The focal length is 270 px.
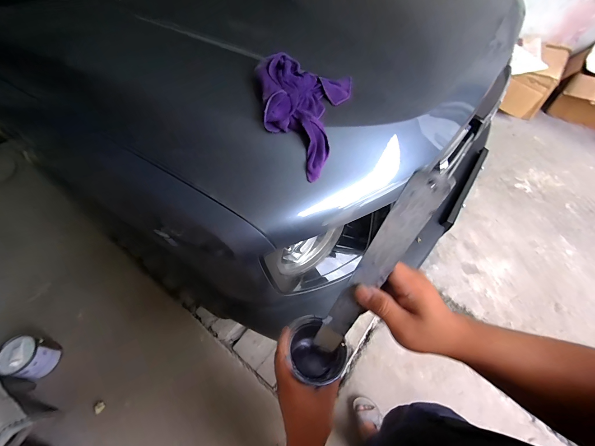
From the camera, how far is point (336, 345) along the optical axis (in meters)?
0.350

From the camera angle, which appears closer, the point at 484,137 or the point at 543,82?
the point at 484,137

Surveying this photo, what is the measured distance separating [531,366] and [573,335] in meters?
1.494

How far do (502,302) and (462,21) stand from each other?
4.263 feet

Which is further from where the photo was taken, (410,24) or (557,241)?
(557,241)

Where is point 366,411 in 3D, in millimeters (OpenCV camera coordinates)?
(279, 763, 1090)

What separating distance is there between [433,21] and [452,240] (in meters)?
1.110

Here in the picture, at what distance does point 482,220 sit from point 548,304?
0.528 metres

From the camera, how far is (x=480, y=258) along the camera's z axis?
4.869 feet

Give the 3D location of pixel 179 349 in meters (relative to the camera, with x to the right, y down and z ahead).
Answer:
(-0.582, 0.626, 1.330)

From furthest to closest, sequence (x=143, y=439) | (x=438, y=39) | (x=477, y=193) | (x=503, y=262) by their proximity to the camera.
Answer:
(x=477, y=193), (x=503, y=262), (x=438, y=39), (x=143, y=439)

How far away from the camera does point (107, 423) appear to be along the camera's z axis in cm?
115.1

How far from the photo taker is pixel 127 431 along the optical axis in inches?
45.25

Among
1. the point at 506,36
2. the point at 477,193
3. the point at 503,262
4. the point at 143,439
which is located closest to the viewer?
the point at 506,36

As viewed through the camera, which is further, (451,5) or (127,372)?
(127,372)

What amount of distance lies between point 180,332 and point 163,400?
28.9 centimetres

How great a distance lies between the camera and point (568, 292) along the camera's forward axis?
1365 mm

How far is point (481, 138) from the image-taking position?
114.8 cm

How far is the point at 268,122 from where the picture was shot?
1.536ft

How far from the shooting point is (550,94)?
2017 mm

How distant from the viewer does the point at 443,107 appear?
136.3cm

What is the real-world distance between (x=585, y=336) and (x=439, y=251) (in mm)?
702

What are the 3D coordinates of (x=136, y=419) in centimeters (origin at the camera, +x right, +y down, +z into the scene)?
(-70.4, 86.0, 117.7)
